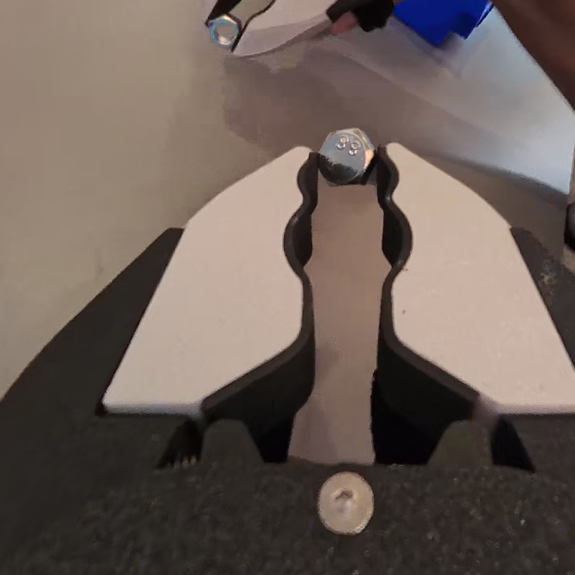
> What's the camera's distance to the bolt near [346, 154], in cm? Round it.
13 centimeters
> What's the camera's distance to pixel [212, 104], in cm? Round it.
25 centimeters
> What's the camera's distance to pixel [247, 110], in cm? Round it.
26 centimeters
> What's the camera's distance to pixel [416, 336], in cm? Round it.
7 centimeters
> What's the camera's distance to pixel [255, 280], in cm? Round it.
8 centimeters
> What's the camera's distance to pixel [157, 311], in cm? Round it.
8 centimeters
